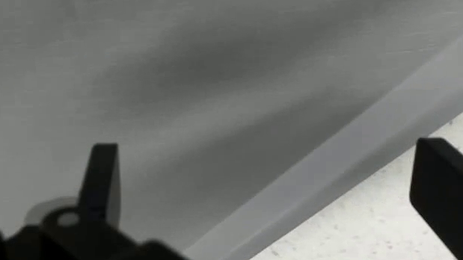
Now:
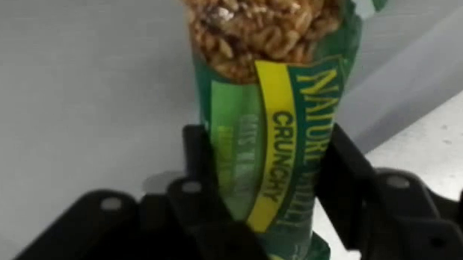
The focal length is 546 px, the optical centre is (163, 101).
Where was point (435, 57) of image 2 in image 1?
[409, 105]
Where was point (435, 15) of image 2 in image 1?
[407, 70]
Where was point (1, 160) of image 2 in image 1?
[20, 199]
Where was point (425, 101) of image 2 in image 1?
[401, 143]
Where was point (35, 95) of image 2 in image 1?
[55, 140]
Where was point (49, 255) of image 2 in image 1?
on the gripper
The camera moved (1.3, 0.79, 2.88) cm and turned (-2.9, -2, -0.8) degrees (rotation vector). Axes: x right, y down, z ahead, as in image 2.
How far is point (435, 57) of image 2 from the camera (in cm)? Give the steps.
Same point in image 1: (409, 105)
Lens distortion: small
Corrected for the turn = (409, 105) rotated by (2.9, 2, 0.8) degrees = (433, 81)
Disparity in y = 81 - 57 = 24 px
Pixels from centre = 81 - 101 = -20 px
Depth = (focal length × move down - pixels from centre × move ahead) / disparity = (546 × 0.79 - (-20) × 2.88) / 24 = (431.34 - (-57.6)) / 24 = 488.94 / 24 = 20.4 cm
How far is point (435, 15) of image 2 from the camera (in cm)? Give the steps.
Same point in image 1: (407, 70)
Lens distortion: small
Corrected for the turn = (407, 70) rotated by (2.9, 2, 0.8) degrees = (432, 45)
Disparity in y = 45 - 15 = 30 px
Pixels from centre = 45 - 101 = -56 px
Depth = (focal length × move down - pixels from centre × move ahead) / disparity = (546 × 0.79 - (-56) × 2.88) / 30 = (431.34 - (-161.28)) / 30 = 592.62 / 30 = 19.8 cm
